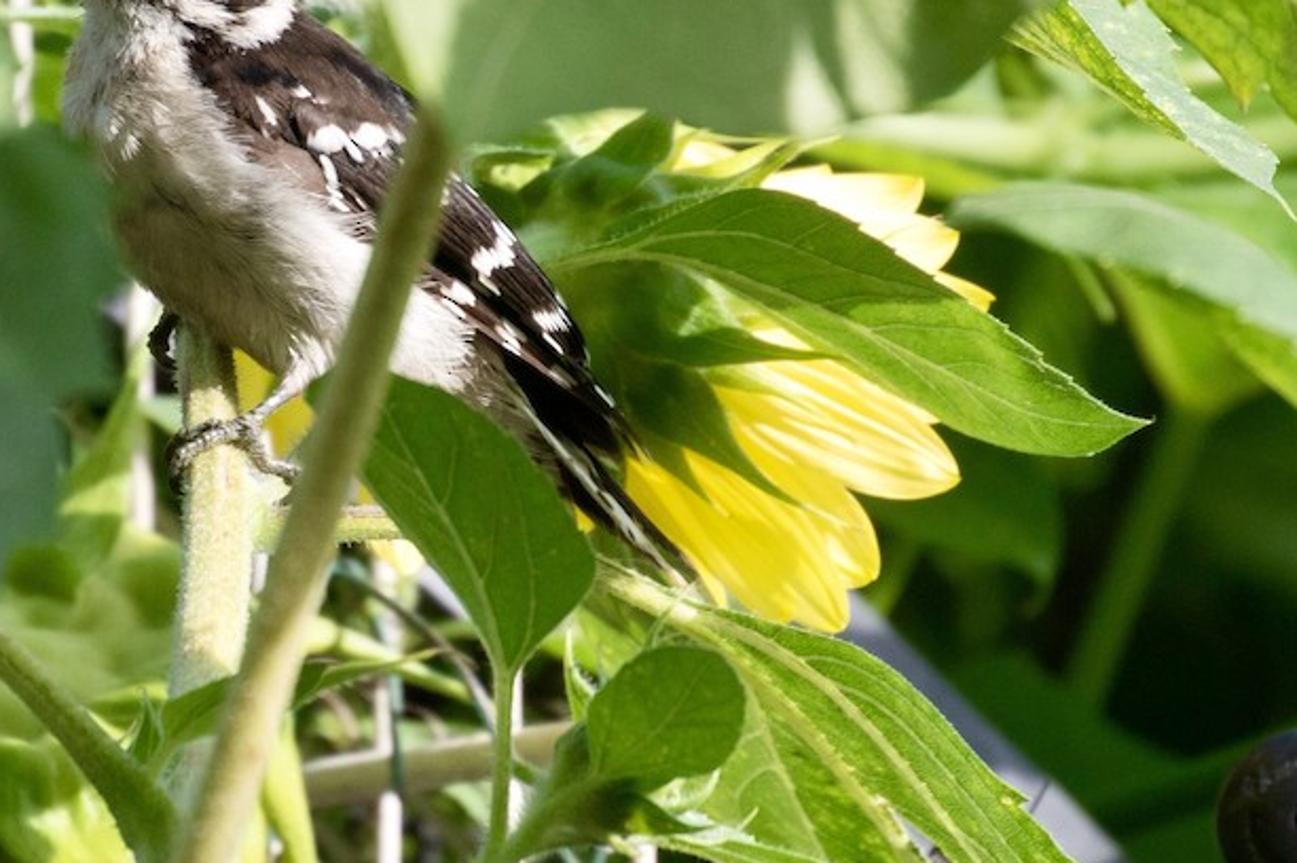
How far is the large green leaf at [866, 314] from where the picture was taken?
0.707 m
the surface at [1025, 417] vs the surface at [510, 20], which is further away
the surface at [1025, 417]
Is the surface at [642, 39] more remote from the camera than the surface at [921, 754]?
no
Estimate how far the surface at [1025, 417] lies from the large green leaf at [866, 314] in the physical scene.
0.034 m
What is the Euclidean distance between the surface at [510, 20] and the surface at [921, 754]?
0.230 m
